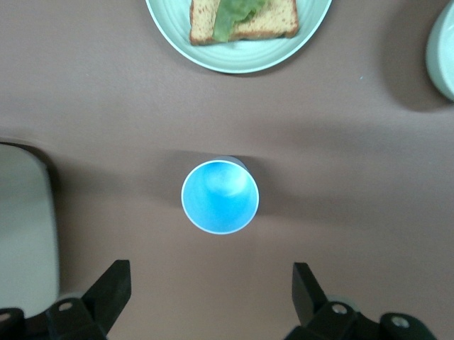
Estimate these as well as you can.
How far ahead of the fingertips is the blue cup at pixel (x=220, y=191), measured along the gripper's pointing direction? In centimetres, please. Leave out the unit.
19.3

